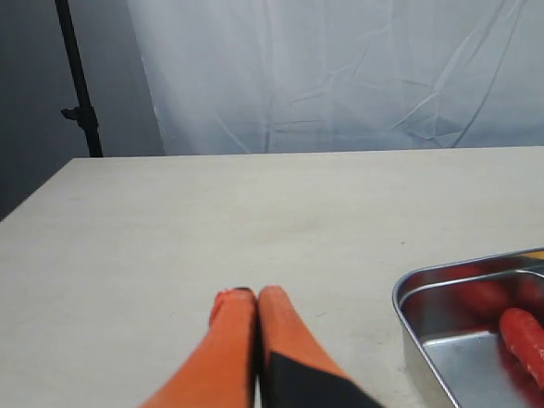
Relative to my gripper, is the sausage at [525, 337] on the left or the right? right
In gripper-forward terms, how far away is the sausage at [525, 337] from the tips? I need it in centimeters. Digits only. 17.1
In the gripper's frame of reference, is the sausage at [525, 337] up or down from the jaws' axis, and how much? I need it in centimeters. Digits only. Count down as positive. 13.3
